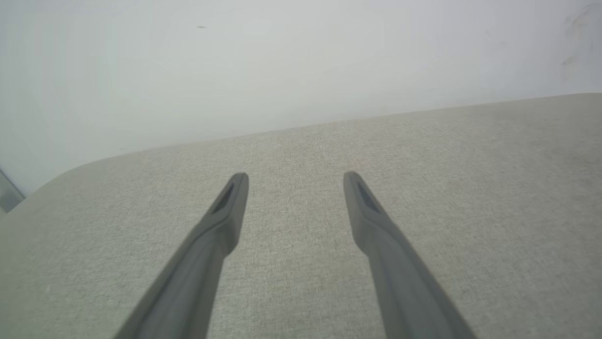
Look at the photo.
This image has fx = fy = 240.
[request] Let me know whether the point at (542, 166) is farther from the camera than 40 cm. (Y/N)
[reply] N
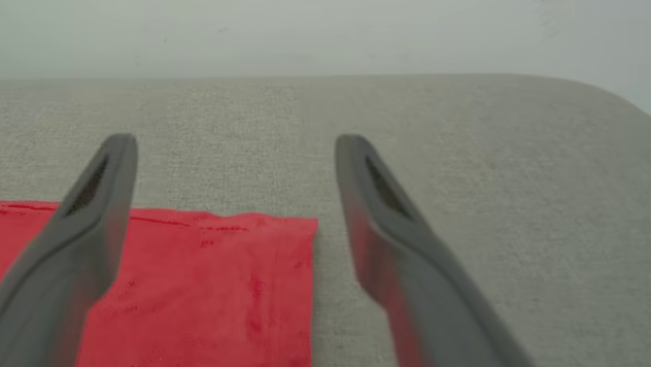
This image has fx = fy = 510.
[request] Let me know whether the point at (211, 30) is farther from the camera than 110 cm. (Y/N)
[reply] N
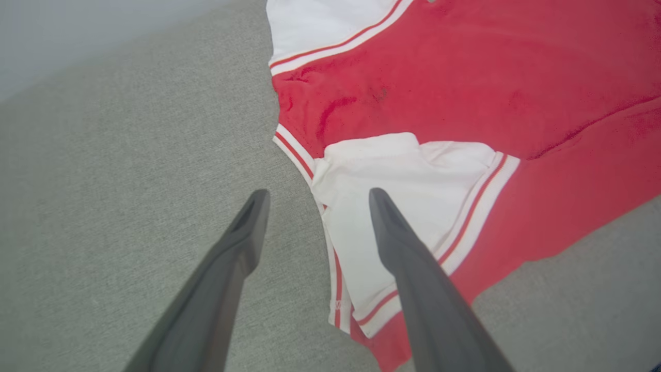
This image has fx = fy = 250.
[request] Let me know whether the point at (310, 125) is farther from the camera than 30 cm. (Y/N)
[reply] N
